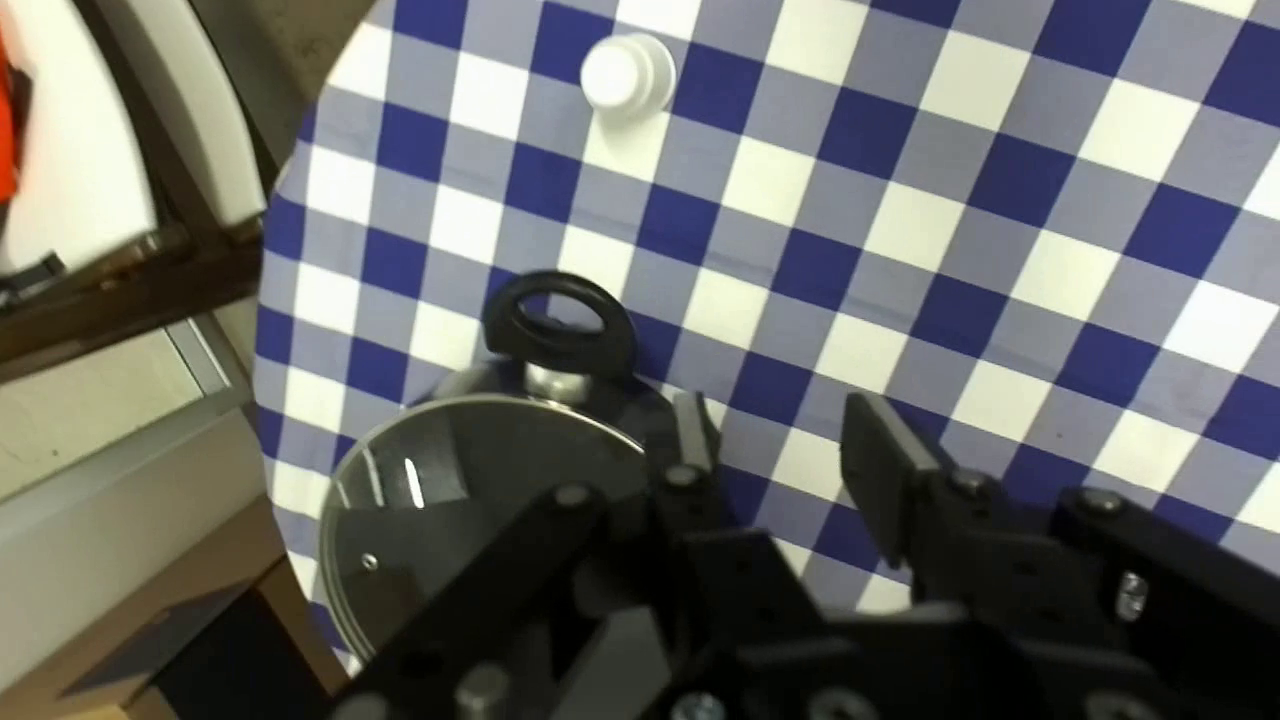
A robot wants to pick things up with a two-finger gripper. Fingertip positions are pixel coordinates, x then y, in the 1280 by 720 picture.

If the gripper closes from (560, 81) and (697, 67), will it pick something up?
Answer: Yes

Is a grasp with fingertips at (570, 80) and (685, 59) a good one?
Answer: Yes

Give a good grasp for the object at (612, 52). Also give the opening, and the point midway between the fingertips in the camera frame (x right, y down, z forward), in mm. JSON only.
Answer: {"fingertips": [[625, 136], [635, 18]], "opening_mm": 60, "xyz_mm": [-7, -155, 399]}

